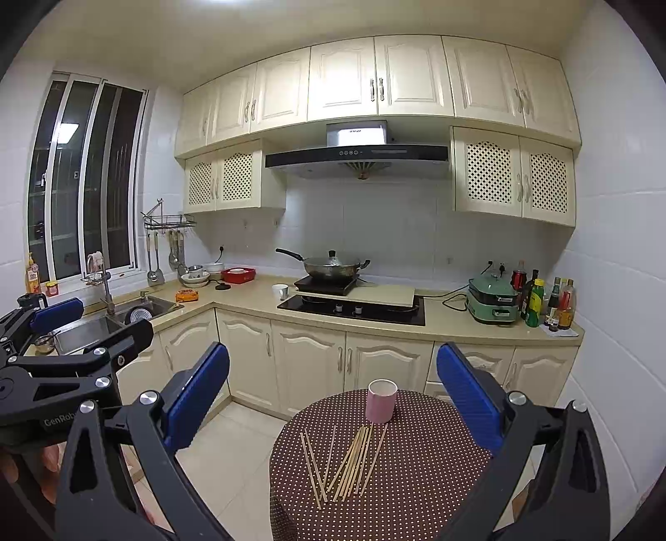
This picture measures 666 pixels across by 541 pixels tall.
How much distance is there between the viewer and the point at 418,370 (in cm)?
107.2

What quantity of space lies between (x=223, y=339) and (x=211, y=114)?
4.837 feet

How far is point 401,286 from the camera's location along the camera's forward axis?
145.2cm

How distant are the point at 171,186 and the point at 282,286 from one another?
1150mm

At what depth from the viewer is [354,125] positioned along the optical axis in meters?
1.14

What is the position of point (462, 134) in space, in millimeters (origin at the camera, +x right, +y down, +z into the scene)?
(648, -682, 1026)

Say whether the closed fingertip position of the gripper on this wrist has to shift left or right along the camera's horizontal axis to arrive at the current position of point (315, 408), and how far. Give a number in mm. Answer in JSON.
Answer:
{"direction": "left", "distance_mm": 51}

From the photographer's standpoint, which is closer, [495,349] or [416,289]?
[495,349]

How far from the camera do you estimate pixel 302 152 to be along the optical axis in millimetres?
1125

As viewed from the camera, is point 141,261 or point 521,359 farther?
point 141,261

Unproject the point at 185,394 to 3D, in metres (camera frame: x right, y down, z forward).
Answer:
(-0.056, 0.047, 0.078)

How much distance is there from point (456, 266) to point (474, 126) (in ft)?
2.75

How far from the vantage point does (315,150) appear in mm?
1104

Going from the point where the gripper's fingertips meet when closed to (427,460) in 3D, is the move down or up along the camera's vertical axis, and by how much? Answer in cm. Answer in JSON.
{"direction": "down", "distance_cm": 42.6}

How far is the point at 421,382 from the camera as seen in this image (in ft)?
3.53

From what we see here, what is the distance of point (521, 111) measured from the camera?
79.6cm

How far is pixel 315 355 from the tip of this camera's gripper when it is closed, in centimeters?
116.8

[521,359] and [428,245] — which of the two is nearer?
[521,359]

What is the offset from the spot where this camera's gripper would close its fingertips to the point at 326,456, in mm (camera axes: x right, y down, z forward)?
(-16, 416, 382)

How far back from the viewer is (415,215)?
58.83 inches

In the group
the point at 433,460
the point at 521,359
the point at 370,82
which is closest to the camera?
the point at 433,460

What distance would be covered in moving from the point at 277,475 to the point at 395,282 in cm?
134.4

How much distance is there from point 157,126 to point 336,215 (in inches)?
58.28

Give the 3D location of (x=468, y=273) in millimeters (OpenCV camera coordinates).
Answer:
(846, 14, 1441)

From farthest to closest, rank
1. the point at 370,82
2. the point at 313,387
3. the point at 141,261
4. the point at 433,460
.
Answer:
the point at 141,261 → the point at 313,387 → the point at 370,82 → the point at 433,460

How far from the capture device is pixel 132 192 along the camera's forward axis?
1293 millimetres

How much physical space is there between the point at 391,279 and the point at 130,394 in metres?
1.62
